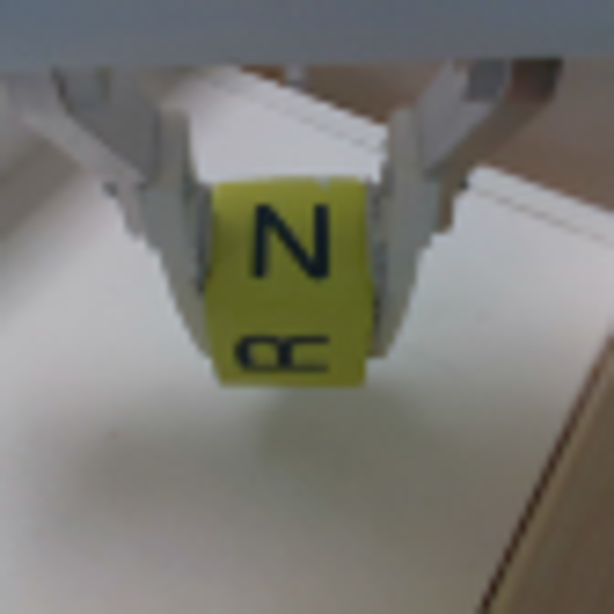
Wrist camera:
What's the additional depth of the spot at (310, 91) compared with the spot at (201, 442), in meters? Close to 0.219 meters.
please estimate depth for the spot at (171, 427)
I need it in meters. The camera is 0.226 meters from the spot at (171, 427).
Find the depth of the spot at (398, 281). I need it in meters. Looks like 0.182 meters.
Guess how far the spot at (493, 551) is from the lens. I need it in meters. It's 0.203 meters away.
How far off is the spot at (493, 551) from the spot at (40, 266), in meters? About 0.171 meters.
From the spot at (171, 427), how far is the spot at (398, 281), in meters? Somewhere around 0.086 meters.
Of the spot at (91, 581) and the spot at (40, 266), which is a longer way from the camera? Looks like the spot at (40, 266).
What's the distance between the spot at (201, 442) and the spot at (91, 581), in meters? Around 0.046 meters.
